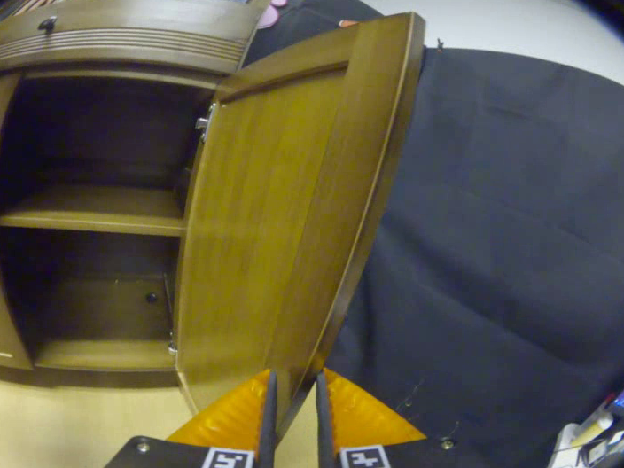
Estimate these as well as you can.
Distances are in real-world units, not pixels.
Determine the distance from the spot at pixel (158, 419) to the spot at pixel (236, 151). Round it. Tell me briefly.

Best guess: 22 inches.

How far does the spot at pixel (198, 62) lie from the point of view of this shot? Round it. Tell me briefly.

Approximately 9 inches.

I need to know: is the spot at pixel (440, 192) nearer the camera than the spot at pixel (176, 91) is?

no

